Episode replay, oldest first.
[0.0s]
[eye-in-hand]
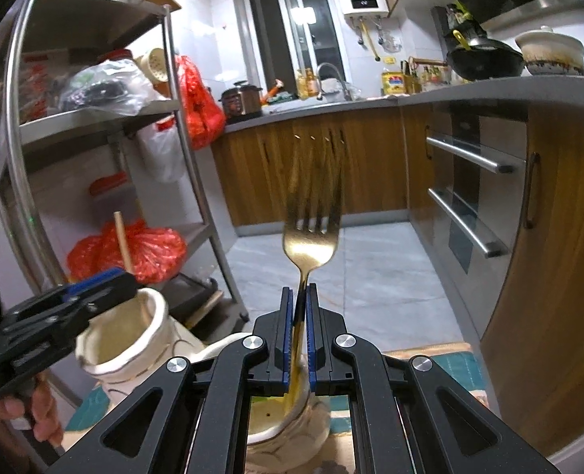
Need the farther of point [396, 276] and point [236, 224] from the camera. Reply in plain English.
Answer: Comparing point [236, 224] and point [396, 276], the more distant object is point [236, 224].
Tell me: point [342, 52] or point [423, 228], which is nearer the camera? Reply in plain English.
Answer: Weighing point [342, 52] against point [423, 228] for camera distance, the nearer is point [423, 228].
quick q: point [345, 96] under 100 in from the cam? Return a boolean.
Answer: true
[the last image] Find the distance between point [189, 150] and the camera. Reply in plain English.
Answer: The distance between the camera and point [189, 150] comes out to 27.6 in.
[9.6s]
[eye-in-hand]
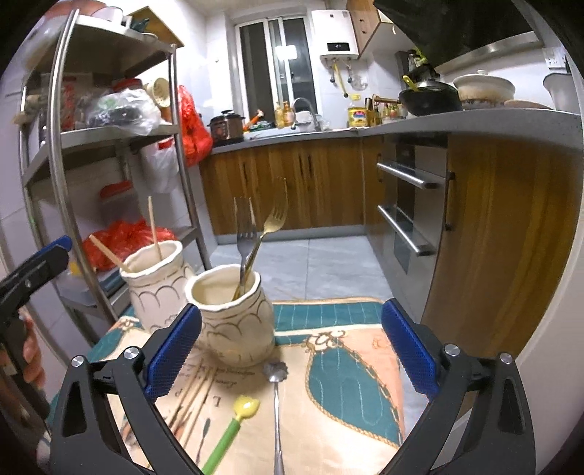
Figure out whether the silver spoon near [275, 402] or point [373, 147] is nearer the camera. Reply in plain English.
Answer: From the camera's viewpoint, the closer of point [373, 147] and the silver spoon near [275, 402] is the silver spoon near [275, 402].
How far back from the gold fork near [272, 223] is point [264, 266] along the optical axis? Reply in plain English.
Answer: The depth of point [264, 266] exceeds that of the gold fork near [272, 223] by 47.7 in.
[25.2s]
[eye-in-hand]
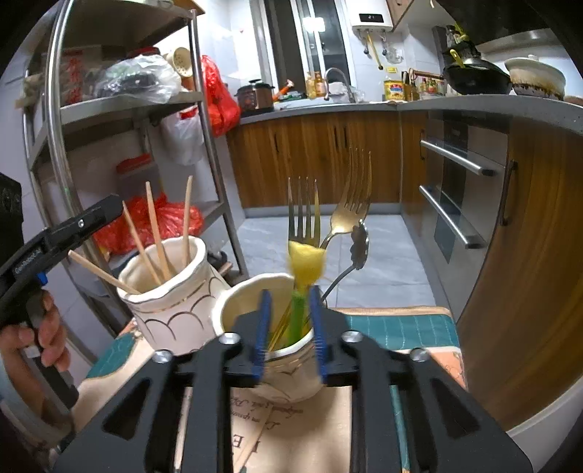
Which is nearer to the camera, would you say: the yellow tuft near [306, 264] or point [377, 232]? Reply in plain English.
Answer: From the camera's viewpoint, the closer of the yellow tuft near [306, 264] and point [377, 232] is the yellow tuft near [306, 264].
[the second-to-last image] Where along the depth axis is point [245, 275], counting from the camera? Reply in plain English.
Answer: Relative to the camera, point [245, 275] sits at a depth of 9.2 in.
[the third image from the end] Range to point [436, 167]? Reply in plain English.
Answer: The distance from the camera to point [436, 167] is 32.6 in.
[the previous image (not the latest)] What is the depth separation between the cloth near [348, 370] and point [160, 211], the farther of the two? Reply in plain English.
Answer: The depth gap between the cloth near [348, 370] and the farther point [160, 211] is 35.1 in.
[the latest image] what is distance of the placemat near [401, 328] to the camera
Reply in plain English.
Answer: Seen from the camera, the placemat near [401, 328] lies at a depth of 8.3 in.
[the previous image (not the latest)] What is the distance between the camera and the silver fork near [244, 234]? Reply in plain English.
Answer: The distance from the camera to the silver fork near [244, 234] is 9.4 in.
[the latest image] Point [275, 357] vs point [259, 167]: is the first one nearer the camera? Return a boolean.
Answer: true
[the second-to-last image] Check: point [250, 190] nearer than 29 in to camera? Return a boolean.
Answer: false
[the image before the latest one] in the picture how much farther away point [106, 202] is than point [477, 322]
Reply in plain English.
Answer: Point [106, 202] is more remote from the camera than point [477, 322] by 12.0 in.
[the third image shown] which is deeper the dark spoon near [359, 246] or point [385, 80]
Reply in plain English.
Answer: For the dark spoon near [359, 246] versus point [385, 80], the deeper object is point [385, 80].
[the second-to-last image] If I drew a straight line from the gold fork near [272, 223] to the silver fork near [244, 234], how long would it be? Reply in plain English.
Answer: The gold fork near [272, 223] and the silver fork near [244, 234] are 1.3 in apart.
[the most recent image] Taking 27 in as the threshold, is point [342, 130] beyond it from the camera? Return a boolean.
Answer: true
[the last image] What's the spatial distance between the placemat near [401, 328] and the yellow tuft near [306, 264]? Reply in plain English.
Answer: Between the placemat near [401, 328] and the yellow tuft near [306, 264], the distance is 6.2 in.
